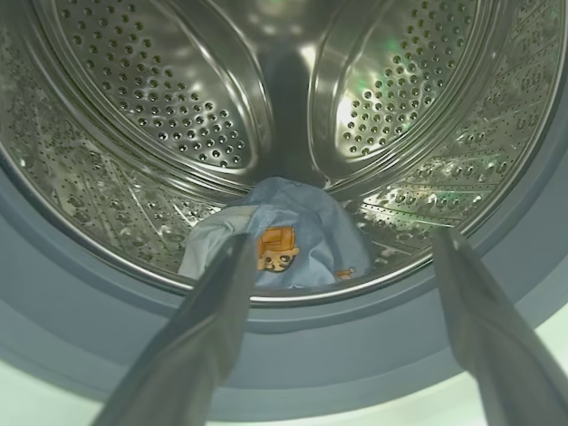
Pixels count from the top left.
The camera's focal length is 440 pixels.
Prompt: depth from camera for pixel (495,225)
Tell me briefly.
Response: Pixel (495,225) appears at a camera distance of 250 mm.

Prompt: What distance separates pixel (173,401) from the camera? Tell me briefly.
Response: In camera coordinates, pixel (173,401) has a depth of 73 mm.

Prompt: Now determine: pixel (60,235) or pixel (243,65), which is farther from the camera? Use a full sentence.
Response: Looking at pixel (60,235) and pixel (243,65), the one further back is pixel (243,65).

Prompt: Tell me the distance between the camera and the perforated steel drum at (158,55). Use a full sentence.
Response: As far as I can tell, the perforated steel drum at (158,55) is 489 mm from the camera.

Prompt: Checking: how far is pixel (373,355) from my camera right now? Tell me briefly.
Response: The camera depth at pixel (373,355) is 257 mm.

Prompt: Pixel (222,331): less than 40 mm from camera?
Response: no

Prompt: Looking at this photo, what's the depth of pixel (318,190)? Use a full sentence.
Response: Relative to the camera, pixel (318,190) sits at a depth of 444 mm.

